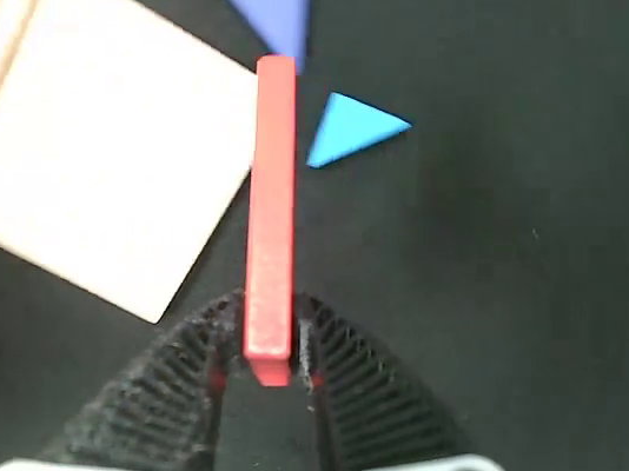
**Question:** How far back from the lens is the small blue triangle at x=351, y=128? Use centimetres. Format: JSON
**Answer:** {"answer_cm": 24.0}

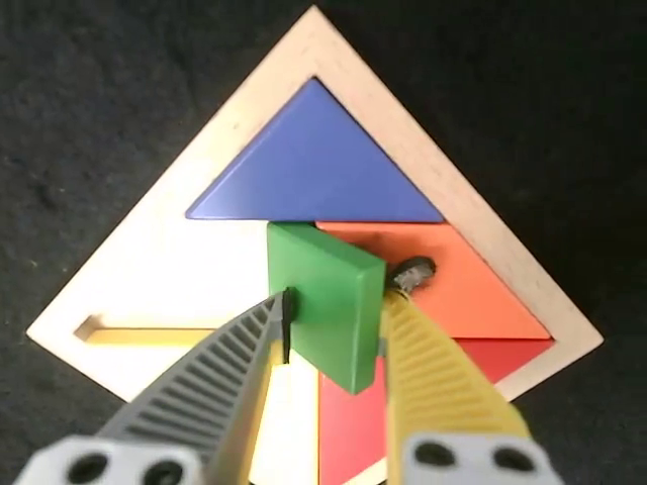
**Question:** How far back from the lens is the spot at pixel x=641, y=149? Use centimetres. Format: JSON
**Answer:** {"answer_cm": 11.2}

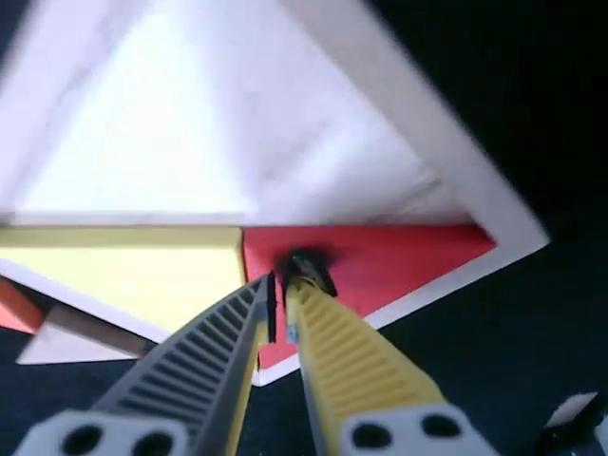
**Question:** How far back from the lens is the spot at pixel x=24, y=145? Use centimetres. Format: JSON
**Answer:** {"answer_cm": 10.2}

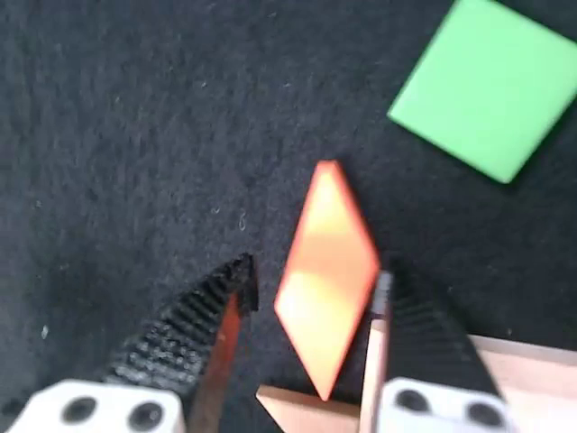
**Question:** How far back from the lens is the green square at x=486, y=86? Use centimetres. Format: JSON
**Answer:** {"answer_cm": 10.8}

